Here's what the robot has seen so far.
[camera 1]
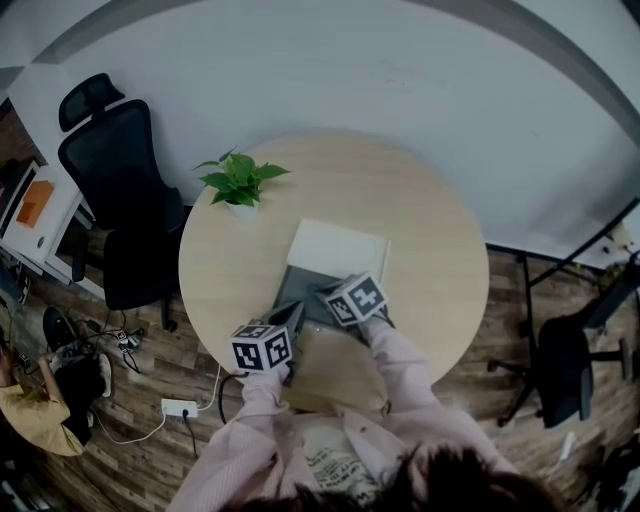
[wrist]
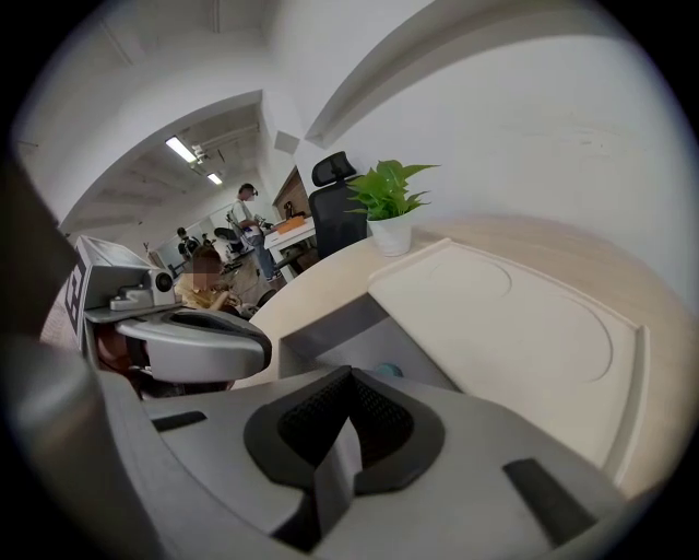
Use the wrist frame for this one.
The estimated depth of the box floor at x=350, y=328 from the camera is 21 centimeters.
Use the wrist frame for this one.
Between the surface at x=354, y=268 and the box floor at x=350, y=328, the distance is 23 centimeters.
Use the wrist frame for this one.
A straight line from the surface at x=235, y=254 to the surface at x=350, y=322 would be 577 centimeters long.
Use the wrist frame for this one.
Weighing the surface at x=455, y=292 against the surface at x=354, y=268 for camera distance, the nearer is the surface at x=455, y=292.
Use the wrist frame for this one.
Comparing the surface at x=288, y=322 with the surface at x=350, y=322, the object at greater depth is the surface at x=288, y=322.
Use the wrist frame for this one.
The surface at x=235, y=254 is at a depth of 459 centimeters.
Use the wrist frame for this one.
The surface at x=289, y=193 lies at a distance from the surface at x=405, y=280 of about 383 centimeters.
